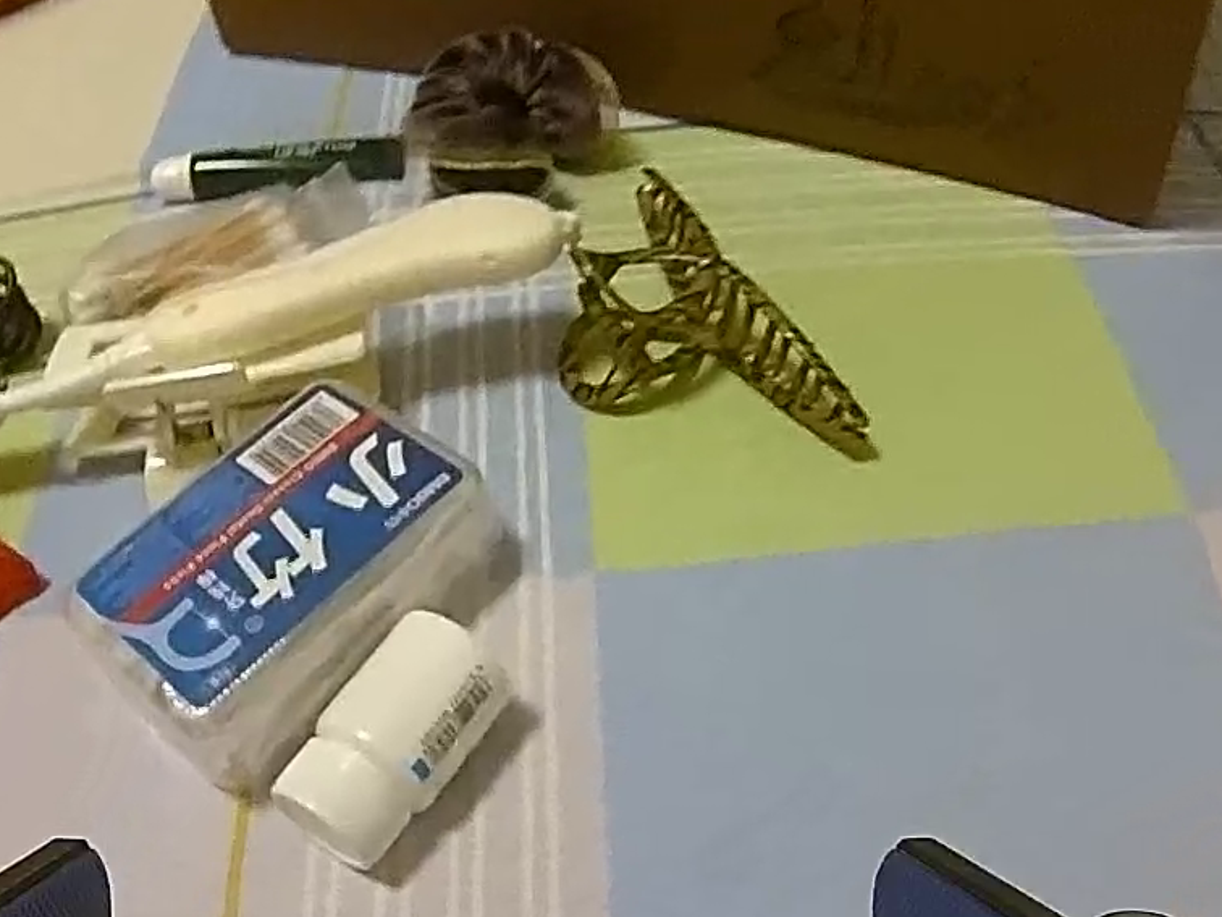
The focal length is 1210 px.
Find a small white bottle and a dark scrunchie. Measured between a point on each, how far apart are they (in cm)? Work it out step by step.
Small white bottle: pixel (395, 743), depth: about 22.7 cm
Dark scrunchie: pixel (509, 110), depth: about 35.0 cm
Offset in the image plane: about 17.3 cm
Depth offset = 35.0 - 22.7 = 12.3 cm
Total distance = sqrt(offset in the image plane^2 + depth offset^2) = sqrt(17.3^2 + 12.3^2) = 21.2 cm
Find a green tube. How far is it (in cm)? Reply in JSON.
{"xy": [280, 164], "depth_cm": 37.5}
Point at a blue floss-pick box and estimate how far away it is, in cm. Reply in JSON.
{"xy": [280, 589], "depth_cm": 24.4}
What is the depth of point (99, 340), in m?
0.31
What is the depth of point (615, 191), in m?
0.36
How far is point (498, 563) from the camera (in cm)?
28.0
